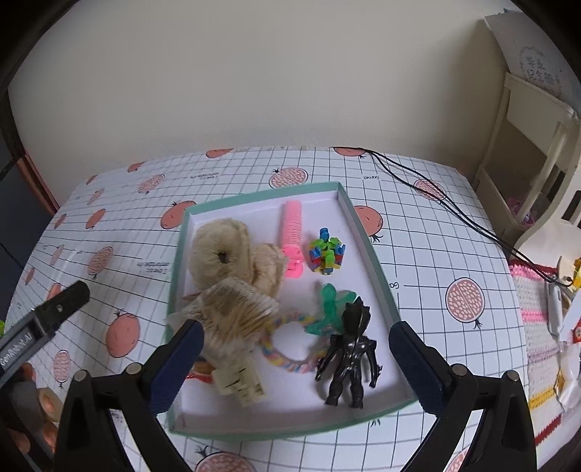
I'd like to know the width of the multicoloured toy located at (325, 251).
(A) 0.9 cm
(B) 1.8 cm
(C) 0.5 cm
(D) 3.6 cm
D
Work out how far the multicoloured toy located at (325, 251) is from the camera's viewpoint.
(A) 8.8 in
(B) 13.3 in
A
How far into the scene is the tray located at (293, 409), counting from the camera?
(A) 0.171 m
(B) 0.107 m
A
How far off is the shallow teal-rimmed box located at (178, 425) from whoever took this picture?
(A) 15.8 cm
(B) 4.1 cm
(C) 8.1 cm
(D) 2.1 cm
A
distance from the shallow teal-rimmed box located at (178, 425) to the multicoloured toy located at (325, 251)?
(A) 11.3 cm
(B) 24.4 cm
B
